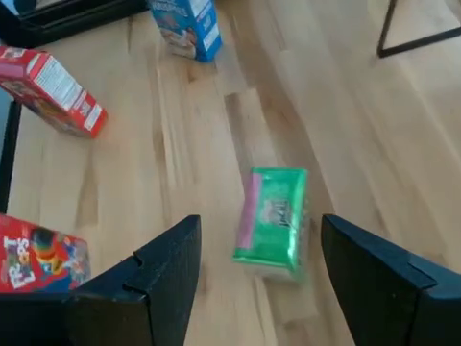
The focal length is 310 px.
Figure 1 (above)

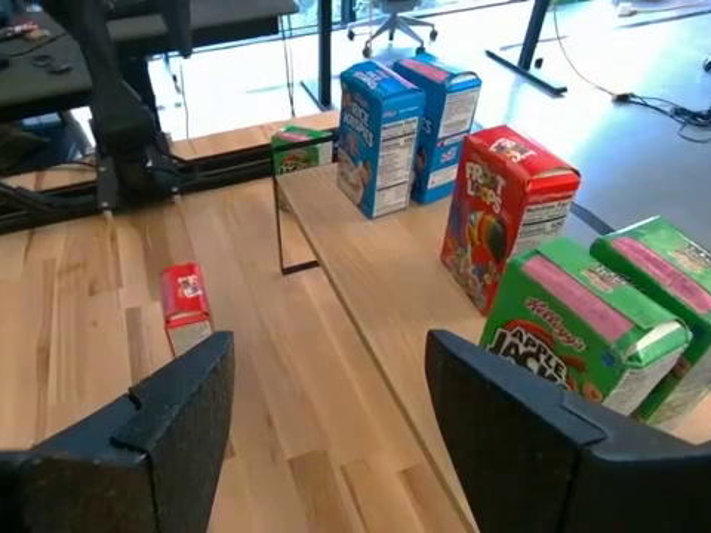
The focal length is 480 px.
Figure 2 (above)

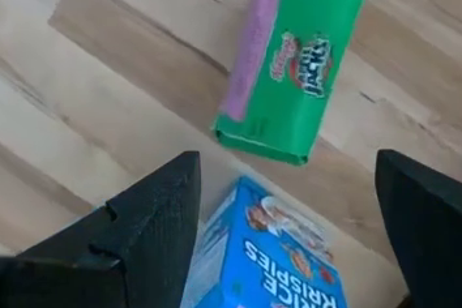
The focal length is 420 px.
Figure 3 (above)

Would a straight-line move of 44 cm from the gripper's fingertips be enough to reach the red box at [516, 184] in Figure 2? Yes
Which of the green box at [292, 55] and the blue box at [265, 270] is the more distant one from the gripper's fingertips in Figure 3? The blue box
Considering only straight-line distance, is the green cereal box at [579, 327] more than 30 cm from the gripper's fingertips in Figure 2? No
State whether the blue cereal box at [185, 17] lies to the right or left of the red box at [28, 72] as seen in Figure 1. Right
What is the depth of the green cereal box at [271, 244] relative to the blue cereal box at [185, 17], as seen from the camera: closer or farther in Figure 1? Closer
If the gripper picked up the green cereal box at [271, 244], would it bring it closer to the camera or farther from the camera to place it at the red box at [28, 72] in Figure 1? Farther
